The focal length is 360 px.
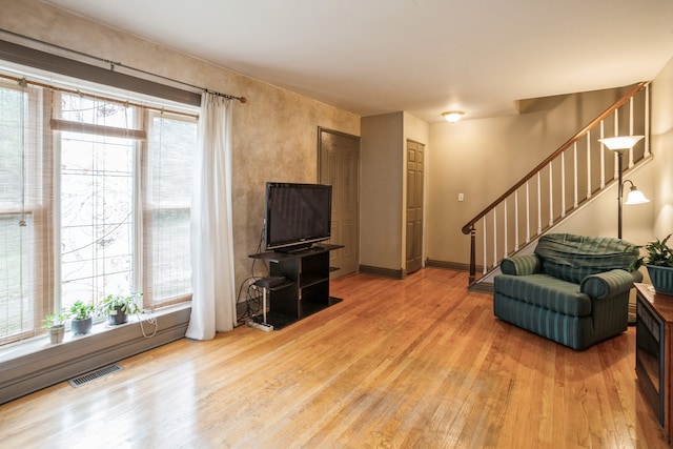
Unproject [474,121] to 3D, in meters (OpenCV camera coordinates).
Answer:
(2.27, -1.69, 5.95)

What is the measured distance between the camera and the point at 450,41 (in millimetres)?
2943

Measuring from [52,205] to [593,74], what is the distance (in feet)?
16.3

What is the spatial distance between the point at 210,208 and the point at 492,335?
9.32 feet

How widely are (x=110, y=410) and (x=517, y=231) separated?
5504mm

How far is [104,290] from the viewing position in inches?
111

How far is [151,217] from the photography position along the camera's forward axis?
3078 mm

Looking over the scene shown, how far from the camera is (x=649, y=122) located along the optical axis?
4012mm

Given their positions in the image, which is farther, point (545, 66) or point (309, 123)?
point (309, 123)

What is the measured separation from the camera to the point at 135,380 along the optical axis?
100 inches

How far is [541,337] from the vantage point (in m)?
3.33

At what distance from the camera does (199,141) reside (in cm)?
320

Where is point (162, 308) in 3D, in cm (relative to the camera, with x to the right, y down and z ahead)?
(-154, 74, 320)

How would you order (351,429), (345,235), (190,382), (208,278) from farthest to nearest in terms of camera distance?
(345,235) → (208,278) → (190,382) → (351,429)

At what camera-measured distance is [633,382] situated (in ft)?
8.24

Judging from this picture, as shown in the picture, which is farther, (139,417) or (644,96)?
(644,96)

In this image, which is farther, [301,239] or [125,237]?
[301,239]

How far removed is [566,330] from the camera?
9.95 feet

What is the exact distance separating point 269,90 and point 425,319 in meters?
3.02

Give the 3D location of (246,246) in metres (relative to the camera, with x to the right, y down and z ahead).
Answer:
(-0.95, 0.23, 3.84)

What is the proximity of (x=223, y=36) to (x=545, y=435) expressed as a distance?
3.44 metres

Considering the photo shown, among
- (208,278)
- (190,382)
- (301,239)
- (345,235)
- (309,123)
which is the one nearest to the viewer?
(190,382)

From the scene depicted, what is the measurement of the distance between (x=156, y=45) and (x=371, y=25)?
1.77m
